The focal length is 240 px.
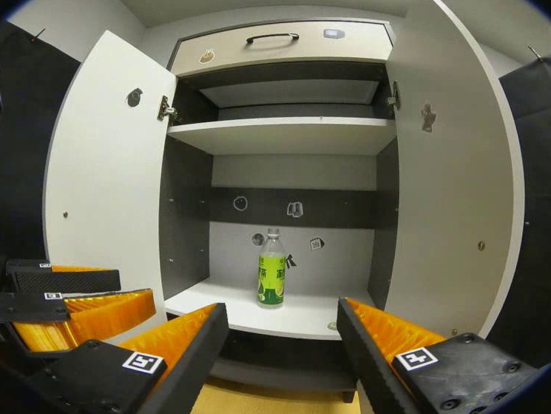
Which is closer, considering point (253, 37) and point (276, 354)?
point (253, 37)

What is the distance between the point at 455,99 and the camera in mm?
163

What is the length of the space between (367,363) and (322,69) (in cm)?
55.2

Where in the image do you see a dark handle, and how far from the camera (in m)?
(270, 37), 0.405 m

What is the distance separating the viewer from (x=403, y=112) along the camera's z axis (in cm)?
32.4

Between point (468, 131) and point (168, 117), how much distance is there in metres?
0.534

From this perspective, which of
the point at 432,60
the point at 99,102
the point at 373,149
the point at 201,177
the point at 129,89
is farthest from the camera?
the point at 201,177

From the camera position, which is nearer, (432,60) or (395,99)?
(432,60)

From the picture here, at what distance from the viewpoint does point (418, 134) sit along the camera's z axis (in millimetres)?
278

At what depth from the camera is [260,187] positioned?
2.212 feet

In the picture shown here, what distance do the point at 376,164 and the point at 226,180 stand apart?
0.439 meters

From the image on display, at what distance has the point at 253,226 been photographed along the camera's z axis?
0.680 meters

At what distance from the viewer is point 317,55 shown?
15.29 inches

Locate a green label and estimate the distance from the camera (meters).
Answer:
(271, 269), 0.516 meters

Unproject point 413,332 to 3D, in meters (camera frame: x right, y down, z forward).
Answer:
(0.067, 0.071, 0.086)

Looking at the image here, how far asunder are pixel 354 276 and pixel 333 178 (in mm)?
324

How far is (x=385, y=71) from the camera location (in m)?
0.389

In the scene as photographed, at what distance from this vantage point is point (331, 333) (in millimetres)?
402

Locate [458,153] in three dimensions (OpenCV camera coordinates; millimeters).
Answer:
(183, -58, 178)
